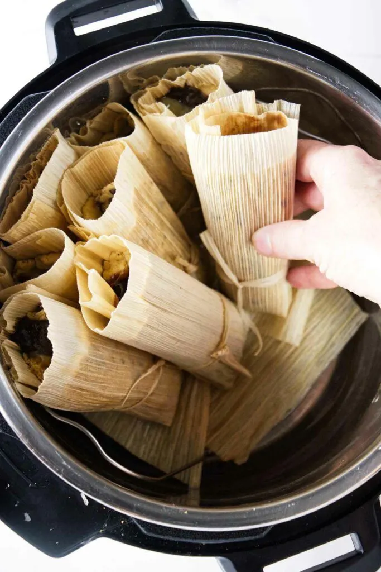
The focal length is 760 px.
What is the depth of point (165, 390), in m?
0.440
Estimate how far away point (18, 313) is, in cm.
38.6
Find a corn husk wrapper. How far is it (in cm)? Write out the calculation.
Position in the image: (245, 191)
Endpoints: (239, 93), (252, 309)
Span in pixels = √((252 − 239)² + (309 − 93)²) = 216 px
Physical span ≈ 11.3 cm
Depth = focal length × physical span / span in pixels = 760 × 11.3 / 216 = 39.8 cm
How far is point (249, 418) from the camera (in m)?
0.466
